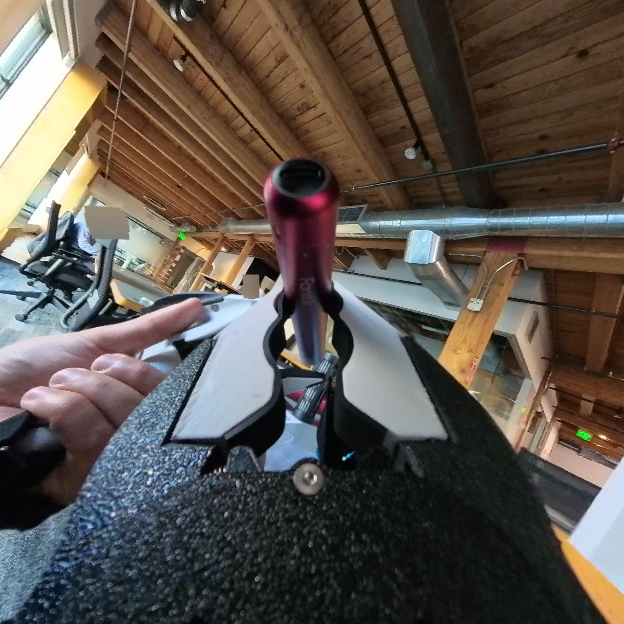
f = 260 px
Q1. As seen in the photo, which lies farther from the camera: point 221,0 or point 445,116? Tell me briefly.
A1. Point 221,0 is farther.

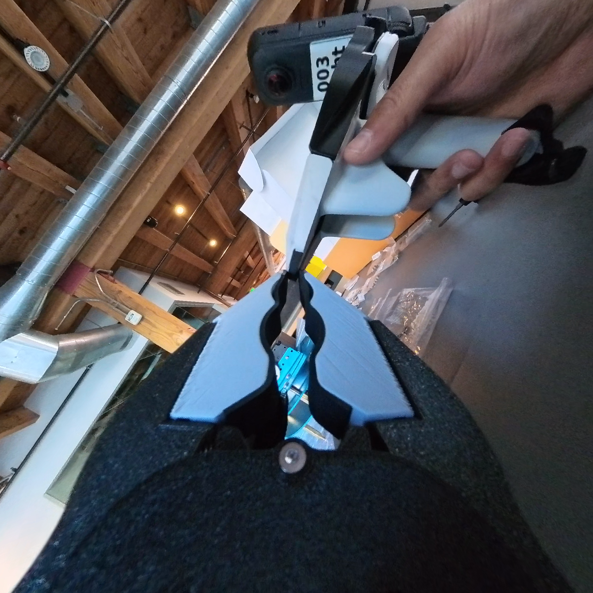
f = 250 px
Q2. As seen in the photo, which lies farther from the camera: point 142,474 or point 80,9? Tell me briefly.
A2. Point 80,9 is farther.

